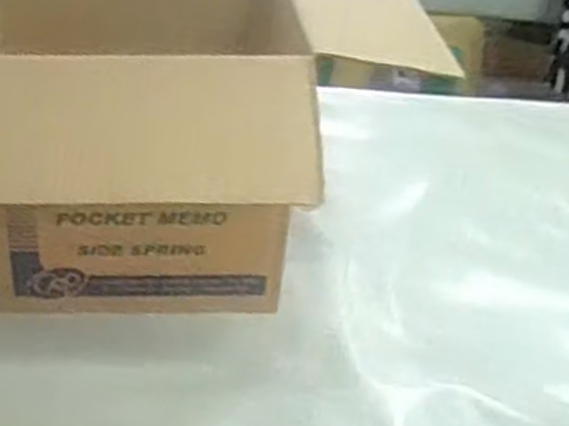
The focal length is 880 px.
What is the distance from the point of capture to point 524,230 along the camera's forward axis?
1.152m

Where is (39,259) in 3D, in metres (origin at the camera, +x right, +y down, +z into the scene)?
(-0.248, 0.047, 0.865)

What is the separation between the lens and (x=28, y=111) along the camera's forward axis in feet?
2.268

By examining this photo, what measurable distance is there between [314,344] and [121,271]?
0.698 ft

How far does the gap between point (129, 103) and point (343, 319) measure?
35.9 cm

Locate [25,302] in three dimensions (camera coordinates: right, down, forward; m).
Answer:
(-0.273, 0.094, 0.899)

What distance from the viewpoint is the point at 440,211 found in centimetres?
114.6

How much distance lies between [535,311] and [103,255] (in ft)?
1.644

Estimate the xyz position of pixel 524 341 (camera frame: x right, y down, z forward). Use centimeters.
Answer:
(25.6, 14.1, 99.9)

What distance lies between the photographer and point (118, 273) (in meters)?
0.892

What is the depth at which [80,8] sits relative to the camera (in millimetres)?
1030

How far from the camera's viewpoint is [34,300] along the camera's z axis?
2.952 ft

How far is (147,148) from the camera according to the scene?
714 mm

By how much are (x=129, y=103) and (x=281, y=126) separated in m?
0.126

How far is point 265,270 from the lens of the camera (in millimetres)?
920

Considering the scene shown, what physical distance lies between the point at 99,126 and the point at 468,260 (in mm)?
549

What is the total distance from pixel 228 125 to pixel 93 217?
205 millimetres

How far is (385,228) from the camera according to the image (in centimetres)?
109.6
